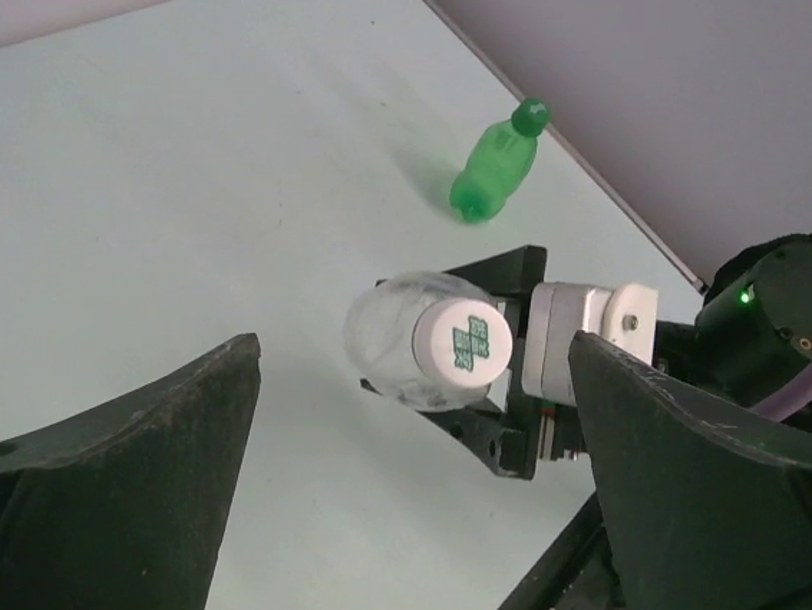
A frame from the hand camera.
How should the gripper move sideways to get away from the green cap at (532, 114): to the left or to the right?
left
On screen, must the green cap at (532, 114) move down or up to reach the white cap at (462, 336)?
down
Should the gripper move to the right or to the left in order to line up with the green bottle?
right
Is advancing the gripper 80 cm enough to take its fingertips past the green cap at (532, 114)? True or false?
true
Does the green bottle lie closer to the camera than the white cap at (462, 336), or farther from it?
farther
